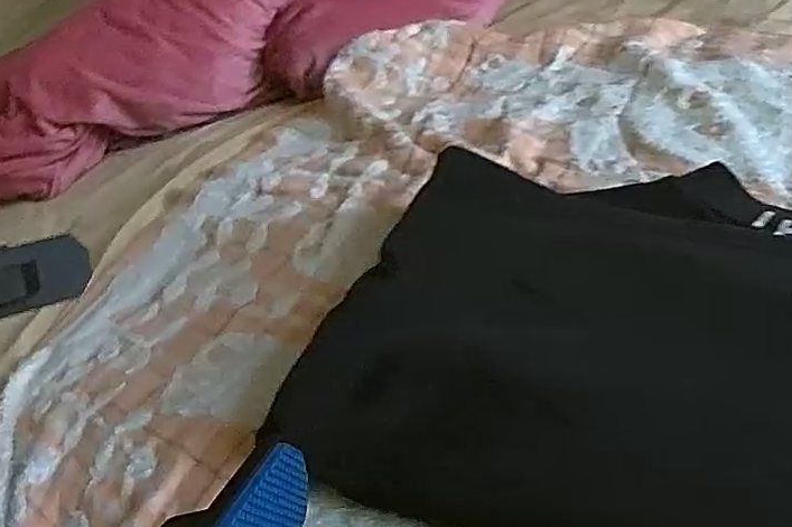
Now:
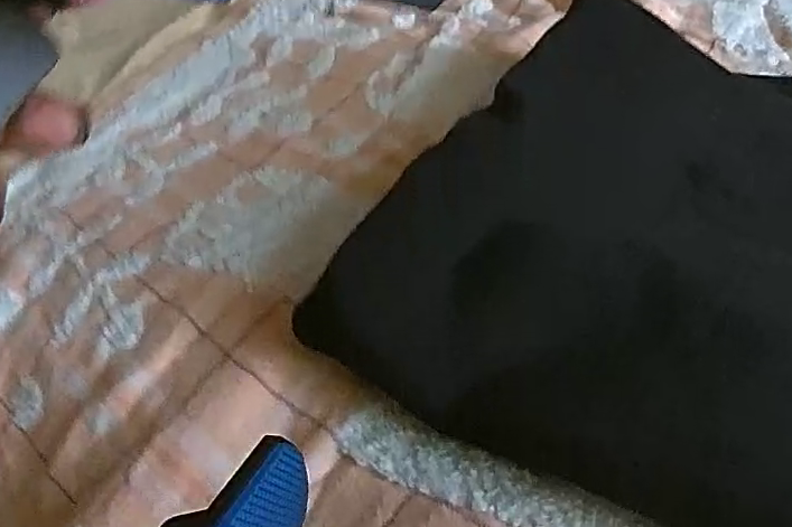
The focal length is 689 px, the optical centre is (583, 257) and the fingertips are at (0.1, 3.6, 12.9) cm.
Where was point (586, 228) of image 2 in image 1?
[443, 350]
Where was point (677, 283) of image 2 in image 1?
[508, 378]
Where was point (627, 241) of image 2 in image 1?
[475, 350]
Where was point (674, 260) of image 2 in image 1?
[507, 361]
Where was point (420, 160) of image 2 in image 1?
[330, 314]
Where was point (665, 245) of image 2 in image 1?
[501, 351]
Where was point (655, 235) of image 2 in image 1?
[493, 346]
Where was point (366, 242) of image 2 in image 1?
[296, 383]
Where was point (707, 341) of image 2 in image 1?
[537, 414]
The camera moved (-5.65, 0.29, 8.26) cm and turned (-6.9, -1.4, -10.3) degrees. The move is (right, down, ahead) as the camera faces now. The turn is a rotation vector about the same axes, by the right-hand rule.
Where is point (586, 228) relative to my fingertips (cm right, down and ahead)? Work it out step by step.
Match in image 1: (443, 350)
Lens distortion: small
Corrected for the turn = (443, 350) rotated by (6.9, 1.4, 10.3) degrees = (454, 242)
Disparity in x = 454 - 586 = -132 px
Pixels from centre = 454 - 583 = -129 px
Depth = (focal length * move right - pixels from centre * move ahead) / disparity = (689 * (-5.65) - (-129) * 8.26) / (-132) = (-3892.85 - (-1065.54)) / (-132) = -2827.31 / (-132) = 21.4 cm
Right of the camera = (x - centre x) * depth / focal length = (586 - 583) * 21.4 / 689 = 0.1 cm
Down from the camera = (y - centre y) * depth / focal length = (228 - 257) * 21.4 / 689 = -0.9 cm
From the fingertips = (right, down, depth) - fingertips = (0.1, -0.9, 21.4) - (0.1, 3.6, 12.9) = (0.0, -4.5, 8.5) cm
Would the fingertips close on that exact spot? no
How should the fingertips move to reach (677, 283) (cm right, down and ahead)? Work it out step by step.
Match in image 1: (508, 378)
Lens distortion: small
Corrected for the turn = (508, 378) rotated by (6.9, 1.4, 10.3) degrees = (513, 281)
Disparity in x = 513 - 677 = -164 px
Pixels from centre = 513 - 583 = -70 px
Depth = (focal length * move right - pixels from centre * move ahead) / disparity = (689 * (-5.65) - (-70) * 8.26) / (-164) = (-3892.85 - (-578.2)) / (-164) = -3314.65 / (-164) = 20.2 cm
Right of the camera = (x - centre x) * depth / focal length = (677 - 583) * 20.2 / 689 = 2.8 cm
Down from the camera = (y - centre y) * depth / focal length = (283 - 257) * 20.2 / 689 = 0.8 cm
From the fingertips = (right, down, depth) - fingertips = (2.8, 0.8, 20.2) - (0.1, 3.6, 12.9) = (2.7, -2.8, 7.3) cm
Would the fingertips close on that exact spot? no
